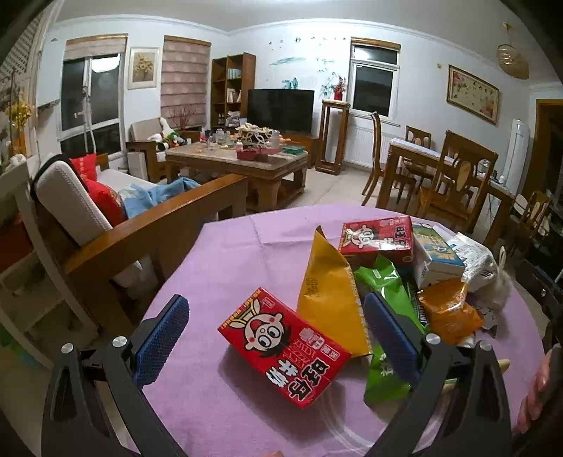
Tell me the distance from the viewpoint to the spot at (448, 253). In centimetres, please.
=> 18.3 cm
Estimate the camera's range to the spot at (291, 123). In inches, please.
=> 129.4 in
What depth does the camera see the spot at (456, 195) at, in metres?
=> 1.191 m
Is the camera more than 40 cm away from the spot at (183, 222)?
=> Yes
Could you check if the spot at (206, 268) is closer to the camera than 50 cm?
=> Yes
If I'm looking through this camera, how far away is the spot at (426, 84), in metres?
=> 2.204 m
